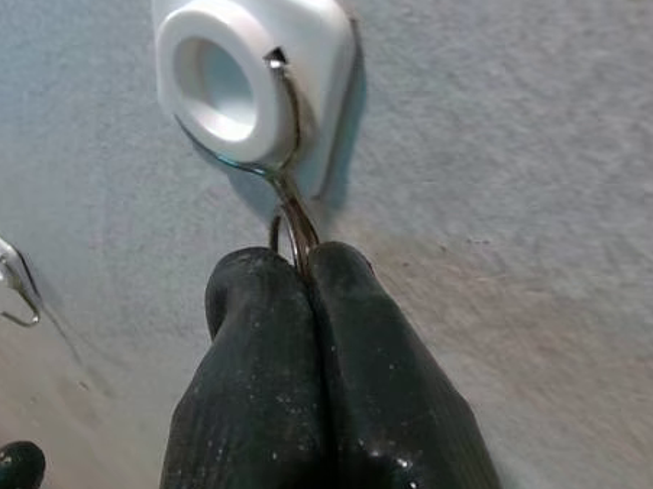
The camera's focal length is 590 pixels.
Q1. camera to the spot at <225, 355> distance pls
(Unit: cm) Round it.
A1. 7

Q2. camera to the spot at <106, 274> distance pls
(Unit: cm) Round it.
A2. 23

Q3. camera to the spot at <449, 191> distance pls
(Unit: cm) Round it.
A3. 10

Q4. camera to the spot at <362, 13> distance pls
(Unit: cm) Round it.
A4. 9

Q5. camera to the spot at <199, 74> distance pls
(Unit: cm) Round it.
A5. 11

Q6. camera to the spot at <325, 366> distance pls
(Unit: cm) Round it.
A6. 7

